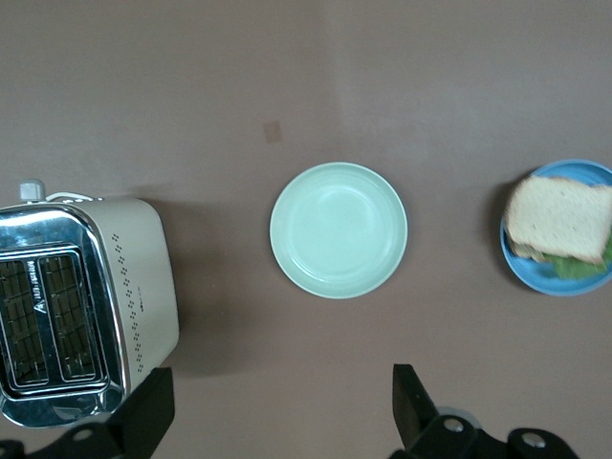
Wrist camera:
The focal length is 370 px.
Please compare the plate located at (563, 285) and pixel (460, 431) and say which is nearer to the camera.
pixel (460, 431)
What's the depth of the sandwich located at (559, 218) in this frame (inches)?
about 19.8 inches
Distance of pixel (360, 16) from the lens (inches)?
about 20.6 inches
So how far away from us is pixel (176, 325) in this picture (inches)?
about 21.9 inches
